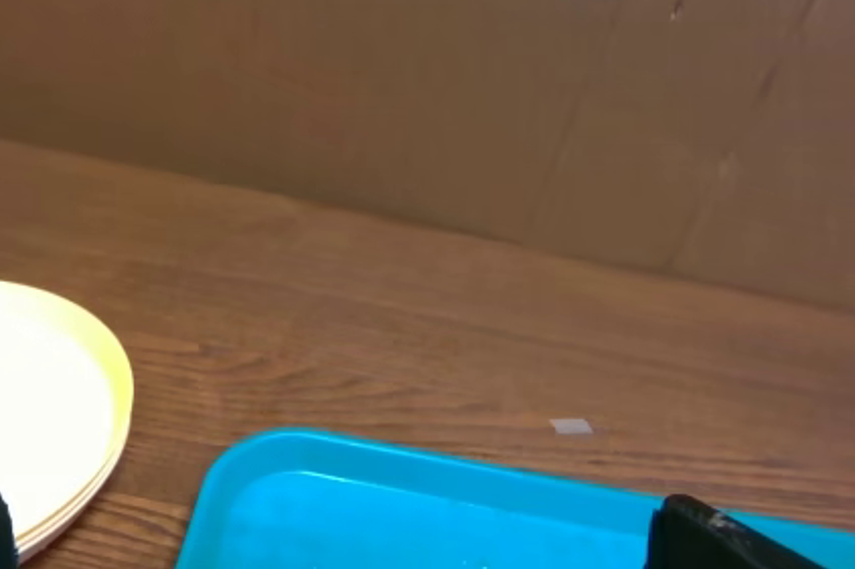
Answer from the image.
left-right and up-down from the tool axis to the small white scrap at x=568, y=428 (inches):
5.6 to the right, 7.0 down
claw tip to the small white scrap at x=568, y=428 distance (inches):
13.4
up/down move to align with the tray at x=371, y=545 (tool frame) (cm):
15.8 down
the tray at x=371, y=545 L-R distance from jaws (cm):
1.8 to the right
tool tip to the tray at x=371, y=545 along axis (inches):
5.6
